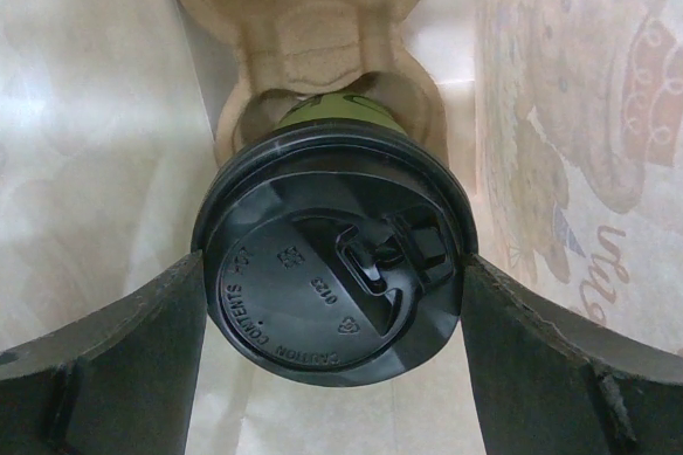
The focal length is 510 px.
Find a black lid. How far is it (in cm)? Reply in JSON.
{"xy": [337, 234], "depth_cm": 13.5}
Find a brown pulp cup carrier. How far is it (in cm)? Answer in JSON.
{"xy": [306, 13], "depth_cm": 20.0}
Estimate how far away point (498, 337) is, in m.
0.111
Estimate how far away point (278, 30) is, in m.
0.201
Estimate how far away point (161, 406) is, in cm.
10.3
